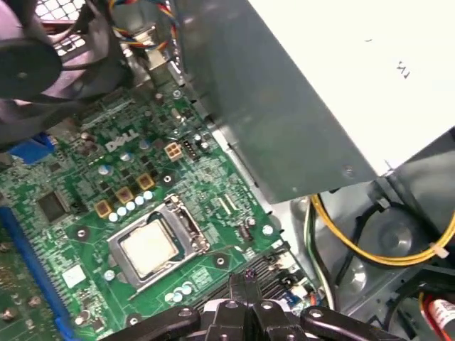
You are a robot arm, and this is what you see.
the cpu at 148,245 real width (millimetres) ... 33
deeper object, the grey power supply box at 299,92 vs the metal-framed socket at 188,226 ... metal-framed socket
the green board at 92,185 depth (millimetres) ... 216
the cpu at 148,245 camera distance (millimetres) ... 206
